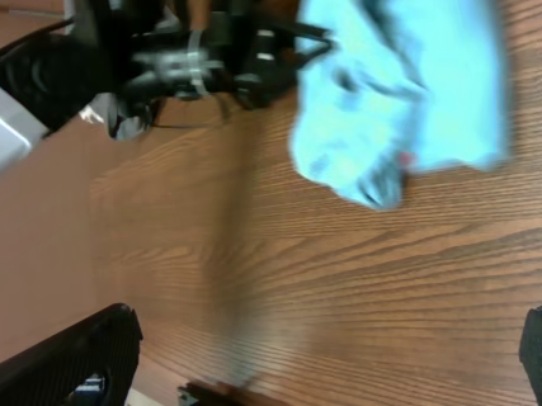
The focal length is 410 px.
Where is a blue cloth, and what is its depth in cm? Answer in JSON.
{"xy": [405, 90], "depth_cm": 29.3}
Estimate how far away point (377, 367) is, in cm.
36.4
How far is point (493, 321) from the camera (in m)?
0.289
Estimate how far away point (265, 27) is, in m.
0.336
